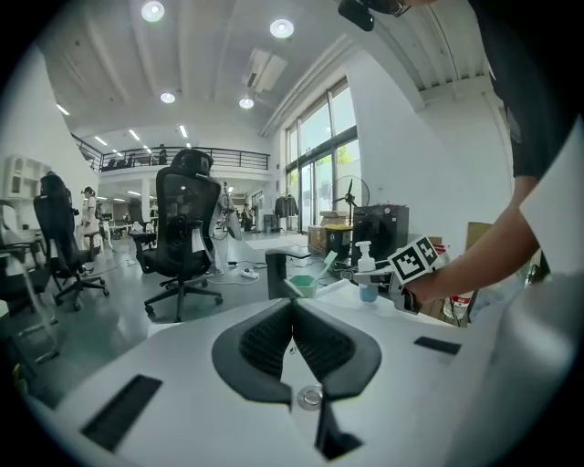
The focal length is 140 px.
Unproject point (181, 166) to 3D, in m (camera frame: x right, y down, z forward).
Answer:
(-0.659, -0.391, 0.656)

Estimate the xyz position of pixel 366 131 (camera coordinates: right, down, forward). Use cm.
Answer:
(150.9, -199.4, 220.4)

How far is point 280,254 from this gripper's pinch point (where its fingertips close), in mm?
158

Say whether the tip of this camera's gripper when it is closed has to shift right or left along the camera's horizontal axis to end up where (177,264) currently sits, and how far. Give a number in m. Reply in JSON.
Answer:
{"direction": "left", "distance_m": 0.722}

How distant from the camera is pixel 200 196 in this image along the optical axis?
84.5 centimetres

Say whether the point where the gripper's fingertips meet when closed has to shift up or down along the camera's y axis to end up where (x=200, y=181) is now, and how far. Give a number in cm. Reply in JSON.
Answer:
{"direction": "up", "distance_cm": 38.9}

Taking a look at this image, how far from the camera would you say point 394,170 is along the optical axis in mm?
1904

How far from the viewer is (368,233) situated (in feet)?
5.526

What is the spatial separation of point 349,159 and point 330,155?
0.743 m

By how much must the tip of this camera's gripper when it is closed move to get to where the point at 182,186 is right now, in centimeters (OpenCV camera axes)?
(-67.1, -32.7, 58.3)

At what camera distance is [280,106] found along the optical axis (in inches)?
163.27

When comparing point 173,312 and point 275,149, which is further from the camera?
point 275,149

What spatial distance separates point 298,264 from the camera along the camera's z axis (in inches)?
82.83

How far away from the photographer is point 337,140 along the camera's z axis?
3181 millimetres

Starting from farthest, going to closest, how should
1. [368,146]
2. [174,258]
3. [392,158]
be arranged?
[368,146] → [392,158] → [174,258]

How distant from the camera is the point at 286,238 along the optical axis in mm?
4378

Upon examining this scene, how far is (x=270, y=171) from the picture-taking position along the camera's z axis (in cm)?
623.9

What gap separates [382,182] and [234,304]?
2816 millimetres

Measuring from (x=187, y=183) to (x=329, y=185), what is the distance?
3682mm

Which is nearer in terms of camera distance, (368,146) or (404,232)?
(404,232)

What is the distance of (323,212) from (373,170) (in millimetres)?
1470

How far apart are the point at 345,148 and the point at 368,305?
3.841 m

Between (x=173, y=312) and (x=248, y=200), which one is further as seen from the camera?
(x=248, y=200)

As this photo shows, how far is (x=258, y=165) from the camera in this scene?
6089 mm

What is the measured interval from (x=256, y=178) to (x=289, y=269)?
525.4 cm

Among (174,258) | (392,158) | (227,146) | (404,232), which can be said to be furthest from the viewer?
(227,146)

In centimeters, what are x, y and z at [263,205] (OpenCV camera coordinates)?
(-135.4, -126.0, 663.4)
